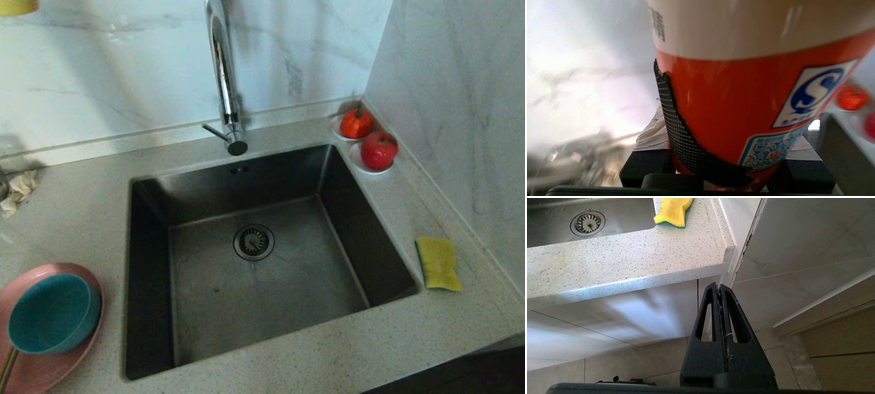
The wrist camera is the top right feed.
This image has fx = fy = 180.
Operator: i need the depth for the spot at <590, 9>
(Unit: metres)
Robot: Around 0.277 metres.
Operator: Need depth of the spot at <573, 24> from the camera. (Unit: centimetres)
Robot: Looks like 28.6 centimetres.
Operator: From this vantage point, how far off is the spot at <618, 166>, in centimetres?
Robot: 53.7 centimetres, roughly.
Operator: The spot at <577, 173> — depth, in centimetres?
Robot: Maybe 54.4 centimetres.
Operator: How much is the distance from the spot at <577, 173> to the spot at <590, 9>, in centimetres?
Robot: Straight line: 50.5 centimetres.
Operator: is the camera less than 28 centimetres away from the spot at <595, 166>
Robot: no
